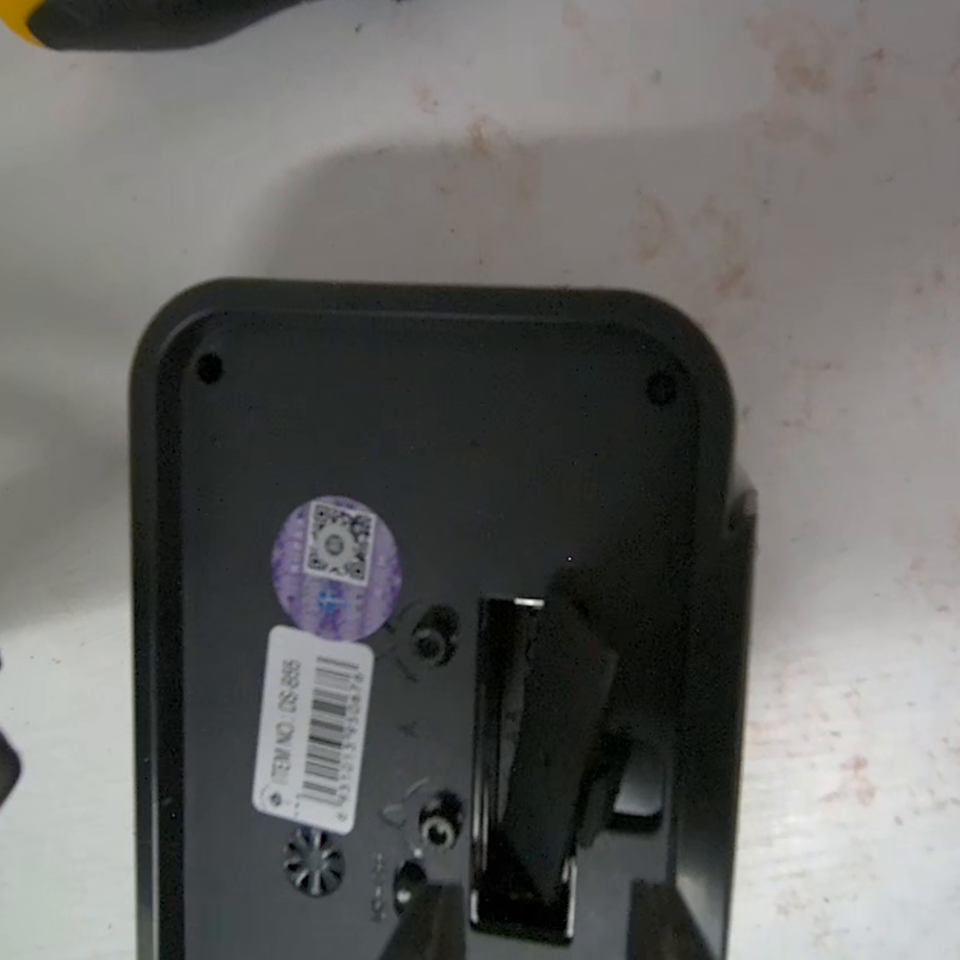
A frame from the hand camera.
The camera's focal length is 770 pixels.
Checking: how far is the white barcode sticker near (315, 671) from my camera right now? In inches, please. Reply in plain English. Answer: The distance between the lens and the white barcode sticker near (315, 671) is 5.2 in.
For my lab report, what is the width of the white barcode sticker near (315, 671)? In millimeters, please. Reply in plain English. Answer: The physical width of the white barcode sticker near (315, 671) comes out to 19 mm.
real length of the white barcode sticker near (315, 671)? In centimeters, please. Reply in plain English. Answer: A ruler laid along the white barcode sticker near (315, 671) would read about 3.1 cm.
